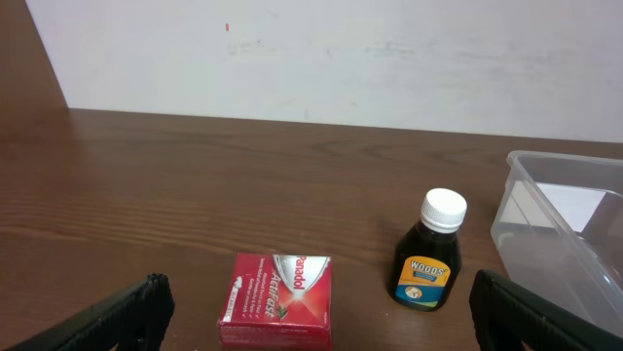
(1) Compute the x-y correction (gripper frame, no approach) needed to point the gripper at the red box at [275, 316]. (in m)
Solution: left 0.028 m, down 0.127 m
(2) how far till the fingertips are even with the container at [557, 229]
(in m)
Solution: 0.126 m
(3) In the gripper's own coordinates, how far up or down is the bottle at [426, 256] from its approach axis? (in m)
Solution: down 0.092 m
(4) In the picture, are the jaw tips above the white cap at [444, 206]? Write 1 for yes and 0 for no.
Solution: 0
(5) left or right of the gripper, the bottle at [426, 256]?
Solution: right
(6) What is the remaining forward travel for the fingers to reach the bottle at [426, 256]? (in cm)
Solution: 12.3 cm
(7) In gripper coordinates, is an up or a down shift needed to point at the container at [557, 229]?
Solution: down
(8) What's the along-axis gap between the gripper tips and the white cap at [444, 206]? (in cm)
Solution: 12.6 cm
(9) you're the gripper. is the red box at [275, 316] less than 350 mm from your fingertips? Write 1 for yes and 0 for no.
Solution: 1
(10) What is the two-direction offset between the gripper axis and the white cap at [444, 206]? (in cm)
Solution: right 9.5 cm, down 4.8 cm
